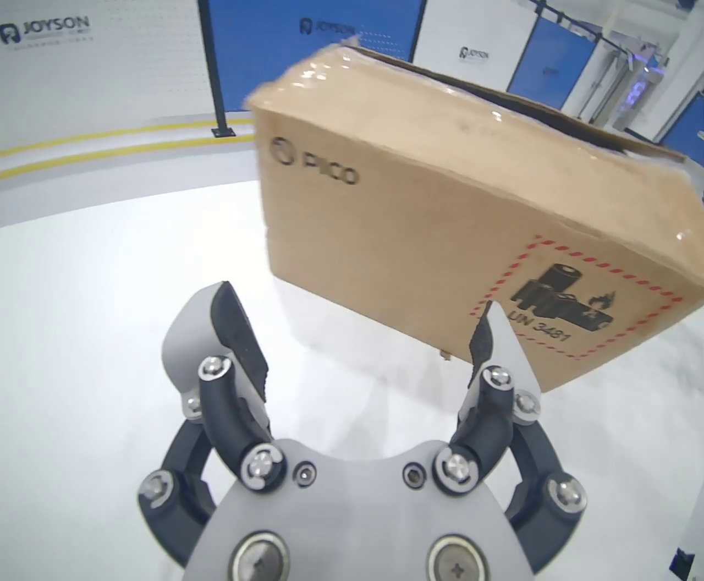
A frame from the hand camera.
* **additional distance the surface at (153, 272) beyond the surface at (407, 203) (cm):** 10.8
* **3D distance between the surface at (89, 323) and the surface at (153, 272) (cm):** 7.0
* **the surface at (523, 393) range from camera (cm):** 8.4
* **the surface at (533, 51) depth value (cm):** 247.9
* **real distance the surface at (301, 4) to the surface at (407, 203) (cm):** 214.1
